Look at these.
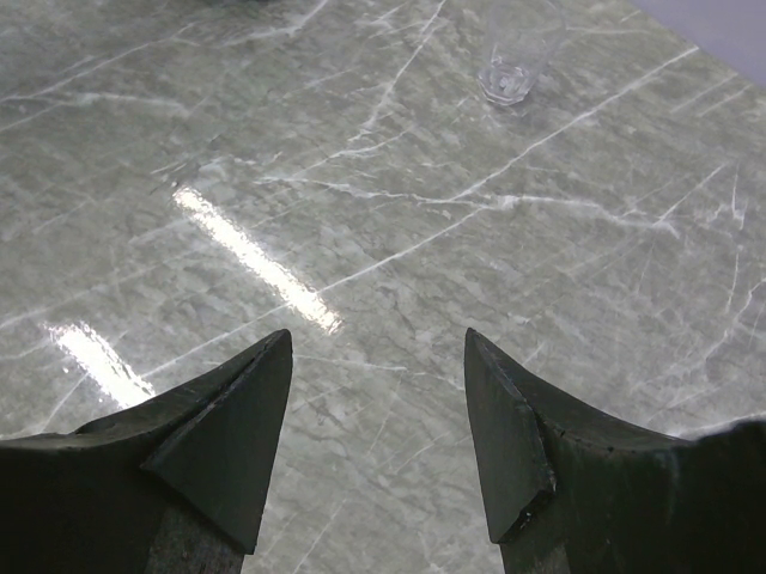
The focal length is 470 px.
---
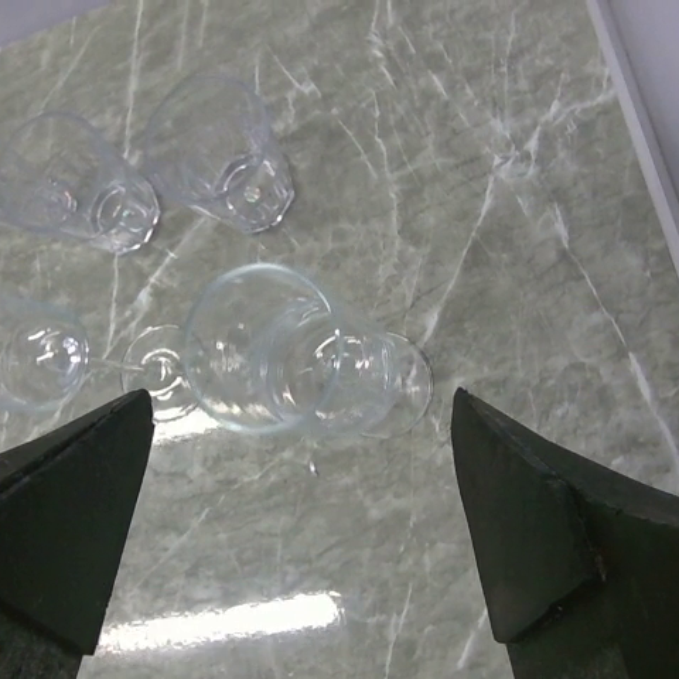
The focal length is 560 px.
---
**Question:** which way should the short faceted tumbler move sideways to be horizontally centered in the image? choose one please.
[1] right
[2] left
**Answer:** 1

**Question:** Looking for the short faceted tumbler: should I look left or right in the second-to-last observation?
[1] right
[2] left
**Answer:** 1

